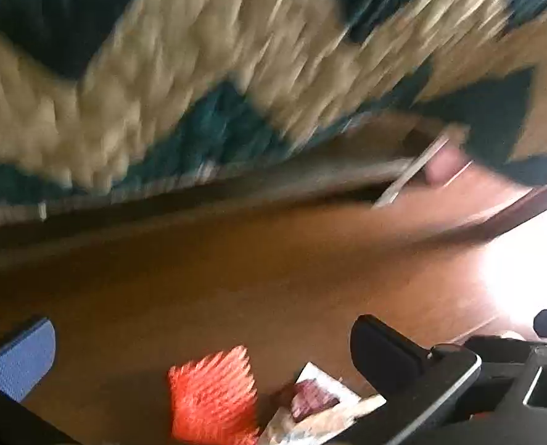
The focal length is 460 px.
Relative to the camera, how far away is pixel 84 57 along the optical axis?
0.547 feet

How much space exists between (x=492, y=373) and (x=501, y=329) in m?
0.57

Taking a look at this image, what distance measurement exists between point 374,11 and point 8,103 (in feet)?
0.59

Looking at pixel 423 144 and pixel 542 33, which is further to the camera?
pixel 423 144

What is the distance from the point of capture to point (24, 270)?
0.44 meters

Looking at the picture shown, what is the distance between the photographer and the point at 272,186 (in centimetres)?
44.7

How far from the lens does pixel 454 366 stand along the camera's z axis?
0.09m

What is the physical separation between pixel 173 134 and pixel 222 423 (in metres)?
0.31

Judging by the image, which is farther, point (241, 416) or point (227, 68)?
point (241, 416)

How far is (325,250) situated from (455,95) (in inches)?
9.57

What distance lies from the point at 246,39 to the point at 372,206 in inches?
16.52

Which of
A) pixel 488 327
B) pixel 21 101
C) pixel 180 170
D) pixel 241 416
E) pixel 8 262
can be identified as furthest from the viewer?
pixel 488 327

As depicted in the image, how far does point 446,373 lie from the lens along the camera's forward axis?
8.9 centimetres

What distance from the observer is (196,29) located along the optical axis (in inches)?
7.17

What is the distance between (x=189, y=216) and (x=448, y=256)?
0.36 m

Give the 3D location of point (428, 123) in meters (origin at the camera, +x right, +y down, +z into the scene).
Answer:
(0.156, -0.095, 0.432)

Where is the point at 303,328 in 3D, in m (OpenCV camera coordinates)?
(0.035, 0.117, 0.503)

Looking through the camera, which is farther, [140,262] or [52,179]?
[140,262]

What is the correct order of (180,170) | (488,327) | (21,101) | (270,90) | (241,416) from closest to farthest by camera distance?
1. (21,101)
2. (270,90)
3. (180,170)
4. (241,416)
5. (488,327)

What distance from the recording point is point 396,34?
0.786 ft

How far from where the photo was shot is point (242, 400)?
0.45 m

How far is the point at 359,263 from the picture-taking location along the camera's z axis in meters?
0.55

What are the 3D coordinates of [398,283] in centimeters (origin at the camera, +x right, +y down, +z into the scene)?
(15.7, 7.6, 55.7)
